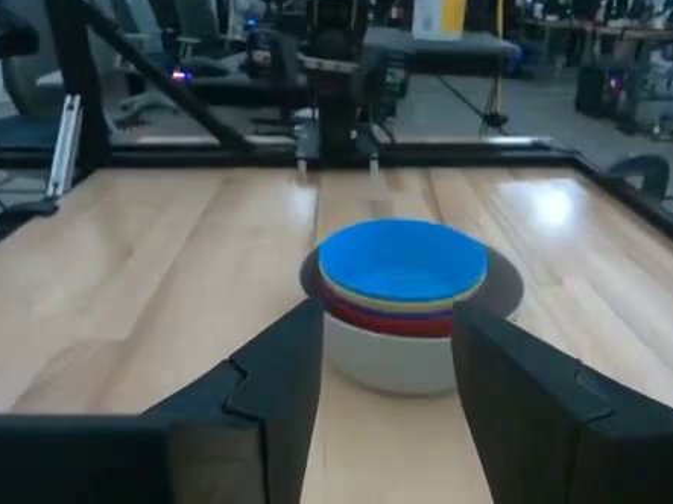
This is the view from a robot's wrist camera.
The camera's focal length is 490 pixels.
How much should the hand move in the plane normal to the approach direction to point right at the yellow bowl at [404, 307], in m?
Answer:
0.023 m right, 0.096 m down.
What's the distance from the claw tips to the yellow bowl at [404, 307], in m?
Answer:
Approximately 0.203 m.
